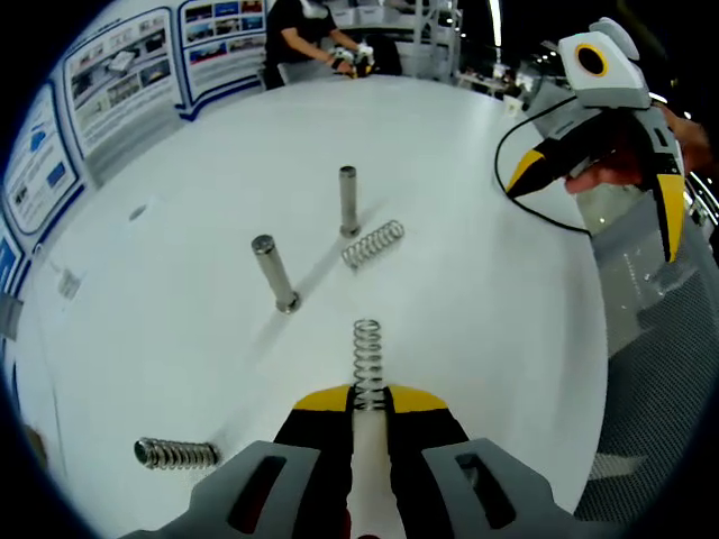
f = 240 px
farther from lens, the surface at (x=279, y=317) or the surface at (x=347, y=400): the surface at (x=279, y=317)
closer to camera (the surface at (x=330, y=395) vs the surface at (x=439, y=144)): the surface at (x=330, y=395)
greater camera distance (the surface at (x=528, y=146), the surface at (x=262, y=211)): the surface at (x=528, y=146)
estimated 3D distance, the surface at (x=330, y=395) to the surface at (x=439, y=144): 37.1 centimeters
the surface at (x=424, y=405) depth estimate: 8.1 centimeters
straight-line distance the surface at (x=262, y=211) to the surface at (x=528, y=146): 56.5 centimeters
true distance the surface at (x=279, y=317) to the surface at (x=424, y=405): 10.4 centimeters
